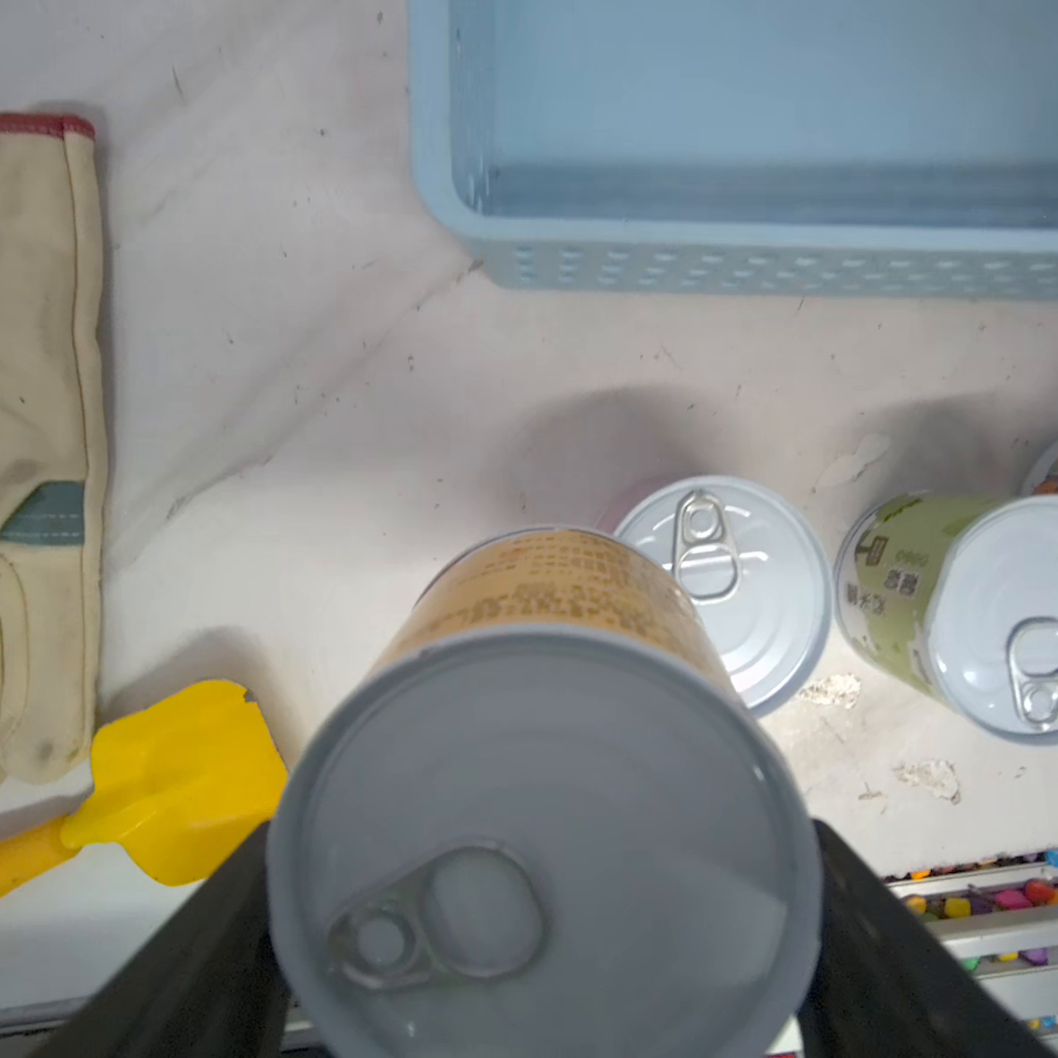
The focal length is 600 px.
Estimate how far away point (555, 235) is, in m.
0.16
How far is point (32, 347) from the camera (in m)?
0.23
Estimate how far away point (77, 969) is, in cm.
26.1
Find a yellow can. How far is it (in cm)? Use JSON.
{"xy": [541, 803], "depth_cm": 8.0}
